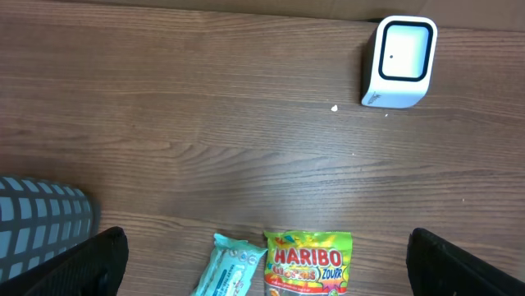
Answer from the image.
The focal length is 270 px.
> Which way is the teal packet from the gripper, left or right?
left
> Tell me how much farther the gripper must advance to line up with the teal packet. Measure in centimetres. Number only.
19.3
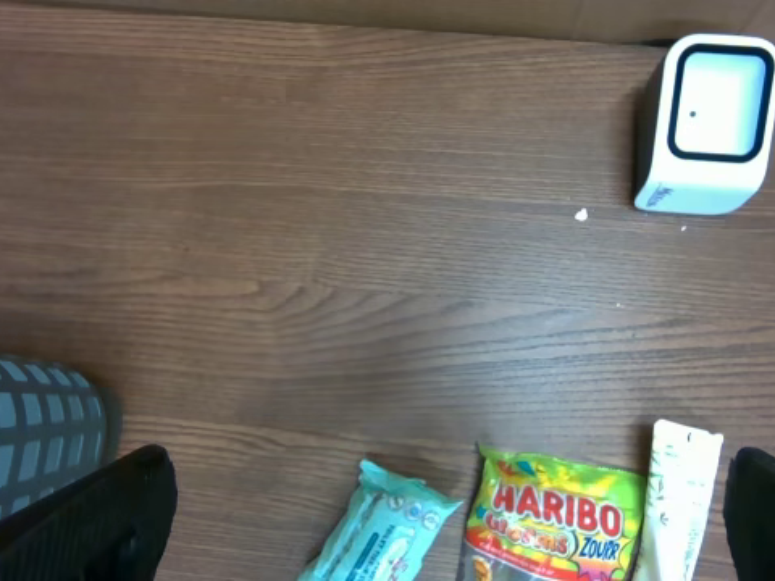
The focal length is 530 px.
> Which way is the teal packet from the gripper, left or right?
left
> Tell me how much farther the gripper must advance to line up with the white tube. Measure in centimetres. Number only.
23.8
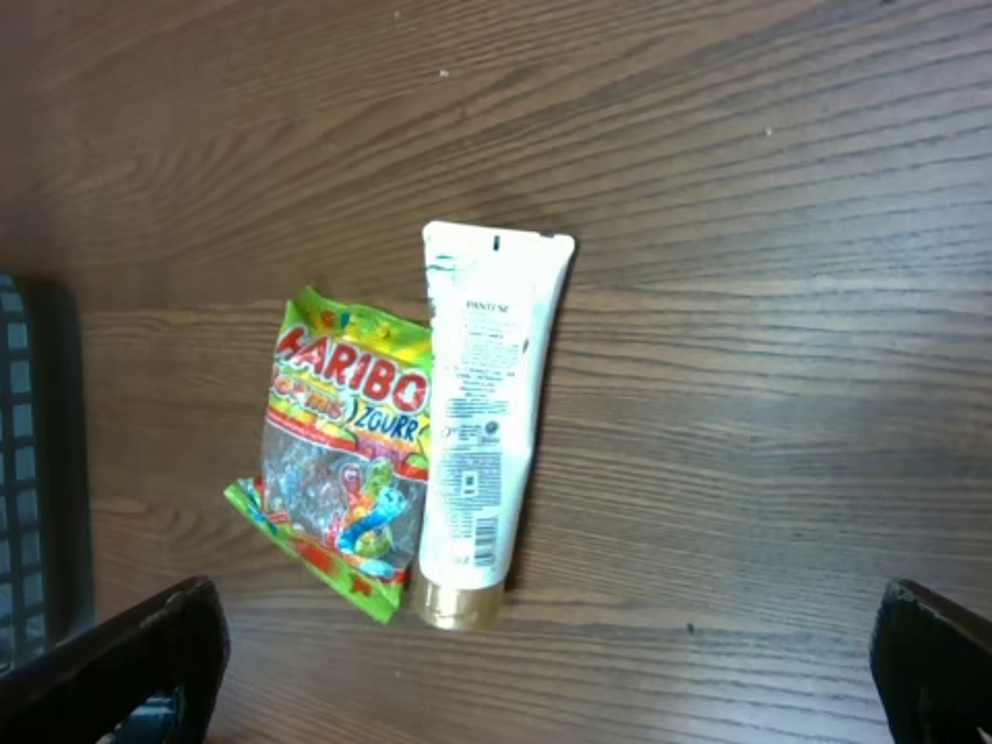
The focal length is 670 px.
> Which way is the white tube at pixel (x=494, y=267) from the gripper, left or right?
left
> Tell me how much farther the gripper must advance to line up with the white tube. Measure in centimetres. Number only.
26.3
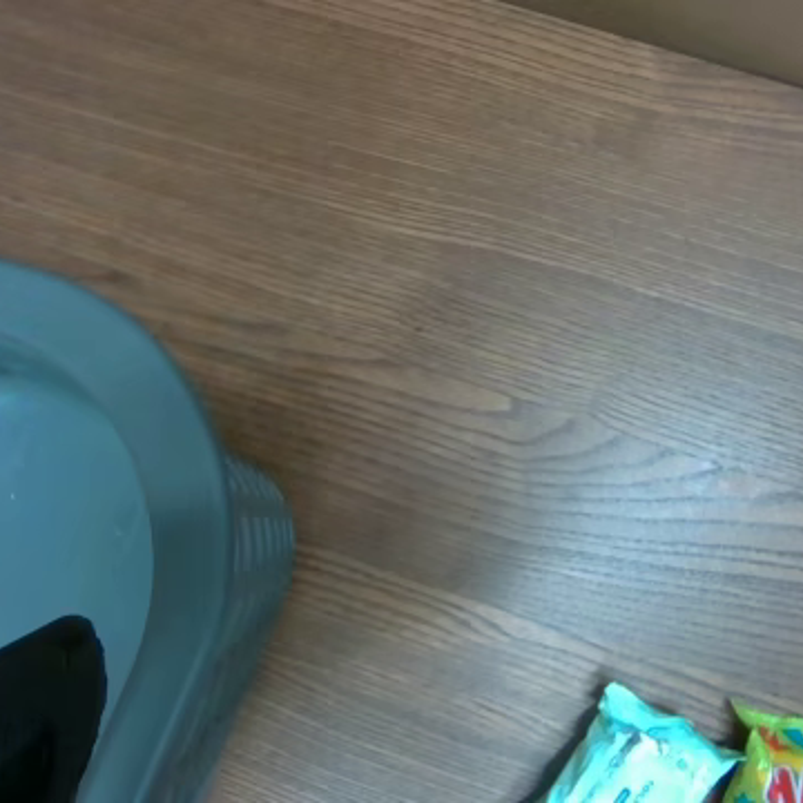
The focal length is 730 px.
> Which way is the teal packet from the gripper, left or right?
right
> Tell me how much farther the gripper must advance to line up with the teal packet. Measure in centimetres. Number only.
19.2
